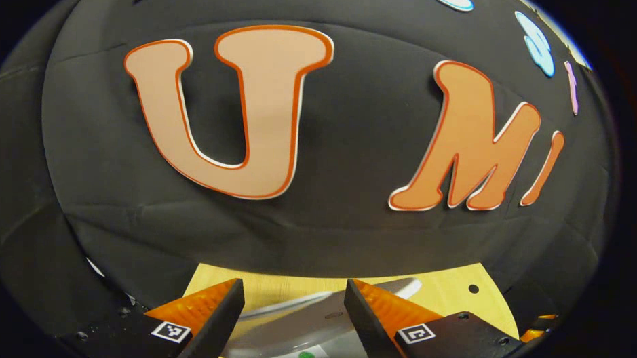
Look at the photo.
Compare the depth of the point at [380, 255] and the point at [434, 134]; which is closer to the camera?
The point at [434, 134].
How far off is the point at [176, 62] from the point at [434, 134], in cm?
42 cm.
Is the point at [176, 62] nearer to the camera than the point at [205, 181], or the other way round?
The point at [176, 62].
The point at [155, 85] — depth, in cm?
25 cm.
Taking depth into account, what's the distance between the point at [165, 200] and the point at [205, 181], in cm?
13 cm.
